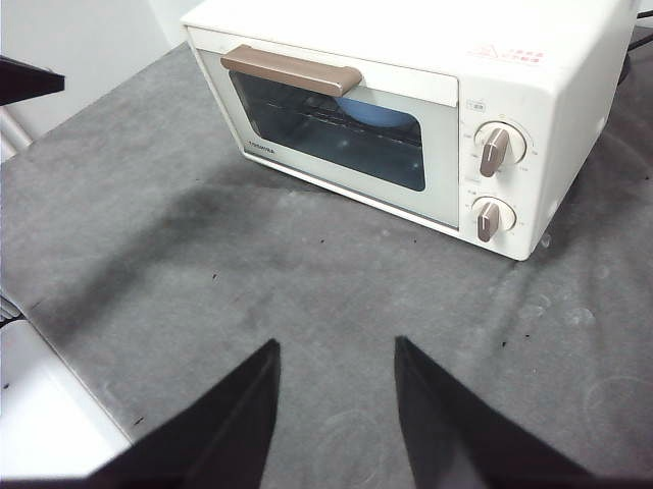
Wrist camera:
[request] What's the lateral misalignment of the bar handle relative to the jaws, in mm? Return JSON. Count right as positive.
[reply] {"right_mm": -20}
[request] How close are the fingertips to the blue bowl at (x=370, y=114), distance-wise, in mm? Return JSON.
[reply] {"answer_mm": 315}
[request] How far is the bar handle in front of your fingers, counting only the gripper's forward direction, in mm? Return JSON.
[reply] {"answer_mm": 286}
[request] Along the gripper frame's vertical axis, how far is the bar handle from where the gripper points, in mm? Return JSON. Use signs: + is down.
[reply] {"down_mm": -64}
